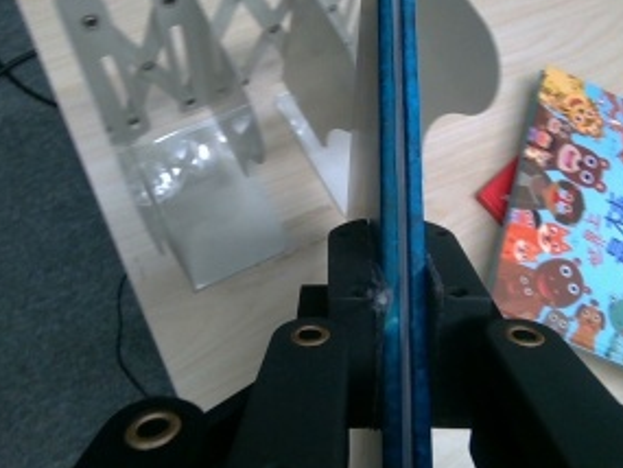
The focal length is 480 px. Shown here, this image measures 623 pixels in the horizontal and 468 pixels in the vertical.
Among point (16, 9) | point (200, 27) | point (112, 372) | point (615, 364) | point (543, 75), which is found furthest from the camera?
point (16, 9)

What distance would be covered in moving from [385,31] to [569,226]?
37.4 cm

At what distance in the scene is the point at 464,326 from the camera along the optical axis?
7.6 centimetres

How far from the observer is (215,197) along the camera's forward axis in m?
0.408

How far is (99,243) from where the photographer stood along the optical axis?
1044 millimetres

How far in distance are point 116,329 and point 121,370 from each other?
0.084 meters

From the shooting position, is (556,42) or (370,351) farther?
(556,42)

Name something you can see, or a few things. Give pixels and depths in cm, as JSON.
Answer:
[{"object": "rack", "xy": [210, 130], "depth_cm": 42.3}, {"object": "blue book", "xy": [401, 130], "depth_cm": 9.3}]

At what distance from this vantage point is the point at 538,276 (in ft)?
1.277

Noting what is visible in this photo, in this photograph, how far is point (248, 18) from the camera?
1.521 ft

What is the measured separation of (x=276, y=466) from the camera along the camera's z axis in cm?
5.0

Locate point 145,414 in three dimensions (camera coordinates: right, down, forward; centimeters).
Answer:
(-2.0, 2.2, 6.0)

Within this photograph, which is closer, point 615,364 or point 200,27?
point 200,27

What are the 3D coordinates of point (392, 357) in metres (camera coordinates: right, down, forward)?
(0.014, 0.021, 0.079)

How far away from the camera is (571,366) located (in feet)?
0.205

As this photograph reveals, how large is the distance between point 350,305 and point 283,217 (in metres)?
0.335

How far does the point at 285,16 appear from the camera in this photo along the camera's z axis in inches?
13.53

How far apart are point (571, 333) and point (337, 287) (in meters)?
0.369
